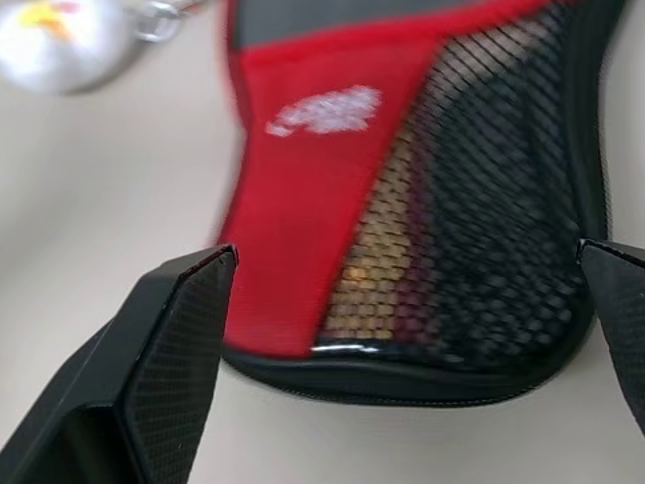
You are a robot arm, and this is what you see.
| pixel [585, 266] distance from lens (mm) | 103 |
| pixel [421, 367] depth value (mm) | 128 |
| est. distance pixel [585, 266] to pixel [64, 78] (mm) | 251 |
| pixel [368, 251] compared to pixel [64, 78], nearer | pixel [368, 251] |
